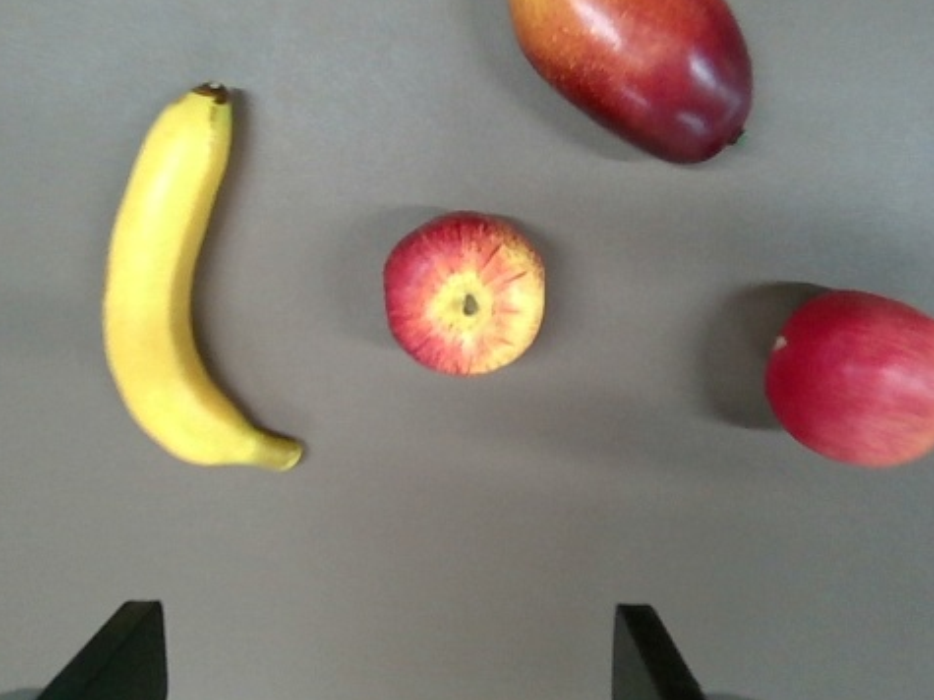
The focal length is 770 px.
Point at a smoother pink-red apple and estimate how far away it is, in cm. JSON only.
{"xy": [870, 378], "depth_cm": 30.7}
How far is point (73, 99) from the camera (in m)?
0.371
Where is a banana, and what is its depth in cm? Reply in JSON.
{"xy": [170, 394], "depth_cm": 37.2}
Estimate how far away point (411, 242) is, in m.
0.321
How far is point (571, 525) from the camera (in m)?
0.412
